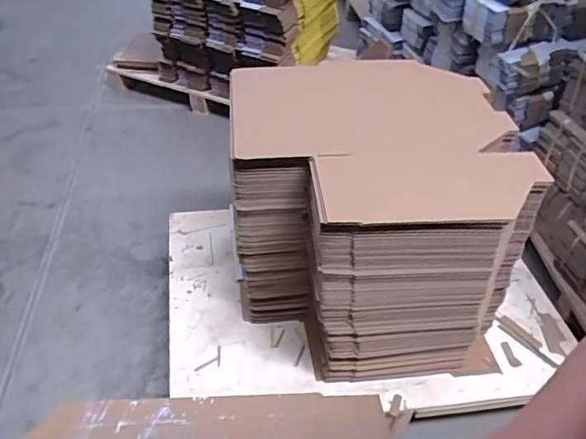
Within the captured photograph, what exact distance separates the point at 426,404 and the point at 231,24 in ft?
4.968

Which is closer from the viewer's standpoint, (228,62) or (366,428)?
(366,428)

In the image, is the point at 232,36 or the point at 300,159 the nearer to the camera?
the point at 300,159

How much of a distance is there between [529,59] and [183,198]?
4.090ft

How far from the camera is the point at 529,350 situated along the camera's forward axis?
4.400 ft

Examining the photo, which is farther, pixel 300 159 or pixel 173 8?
pixel 173 8

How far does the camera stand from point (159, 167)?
2120 millimetres

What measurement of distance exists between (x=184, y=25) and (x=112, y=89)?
0.610 meters

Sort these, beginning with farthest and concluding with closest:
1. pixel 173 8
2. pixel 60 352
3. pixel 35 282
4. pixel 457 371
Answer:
pixel 173 8 → pixel 35 282 → pixel 60 352 → pixel 457 371

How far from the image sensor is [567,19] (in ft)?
5.492

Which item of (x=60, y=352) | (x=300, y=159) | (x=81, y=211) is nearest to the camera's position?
(x=300, y=159)

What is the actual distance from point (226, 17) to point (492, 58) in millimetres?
971

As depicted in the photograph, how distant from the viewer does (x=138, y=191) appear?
2016mm

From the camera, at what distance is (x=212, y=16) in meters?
2.055

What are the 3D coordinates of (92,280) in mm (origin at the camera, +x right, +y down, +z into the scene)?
(-628, 193, 1632)

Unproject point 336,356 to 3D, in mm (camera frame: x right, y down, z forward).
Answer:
(94, 300, 1170)

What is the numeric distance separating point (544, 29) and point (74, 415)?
170.7 cm

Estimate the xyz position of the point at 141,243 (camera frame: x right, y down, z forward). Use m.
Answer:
(-0.505, 0.079, 1.746)

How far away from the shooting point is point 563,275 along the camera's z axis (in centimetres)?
157.4

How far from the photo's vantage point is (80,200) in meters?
1.908

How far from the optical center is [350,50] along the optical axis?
2.660 m

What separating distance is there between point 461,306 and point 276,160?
47.2 centimetres

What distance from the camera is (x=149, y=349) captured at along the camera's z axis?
57.26 inches
